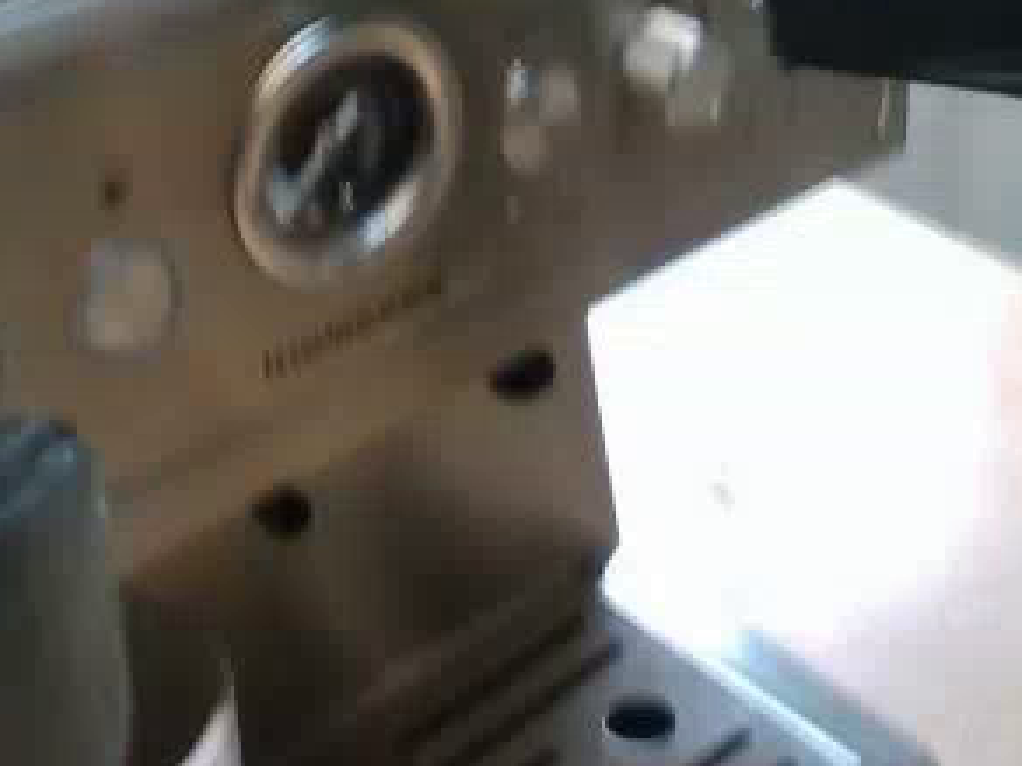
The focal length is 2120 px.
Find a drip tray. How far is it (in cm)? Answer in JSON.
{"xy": [589, 739], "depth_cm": 54.4}
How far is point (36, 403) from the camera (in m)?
0.32
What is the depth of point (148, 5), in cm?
31.4
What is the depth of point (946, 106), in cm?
167.5
